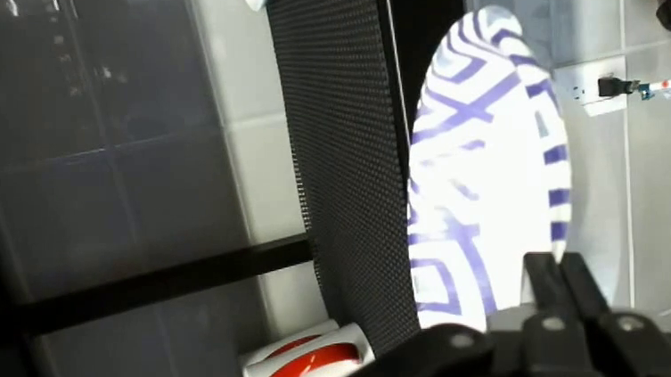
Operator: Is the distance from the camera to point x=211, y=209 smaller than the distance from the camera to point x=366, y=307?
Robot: nope
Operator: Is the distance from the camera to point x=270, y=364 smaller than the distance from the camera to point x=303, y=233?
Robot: yep
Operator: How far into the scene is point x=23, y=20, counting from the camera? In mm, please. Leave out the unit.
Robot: 627
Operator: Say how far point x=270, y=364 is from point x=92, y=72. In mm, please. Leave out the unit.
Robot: 313
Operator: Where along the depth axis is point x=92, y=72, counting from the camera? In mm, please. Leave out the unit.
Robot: 645
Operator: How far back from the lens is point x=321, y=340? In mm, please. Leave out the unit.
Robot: 601
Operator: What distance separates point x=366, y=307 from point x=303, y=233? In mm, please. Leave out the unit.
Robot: 180
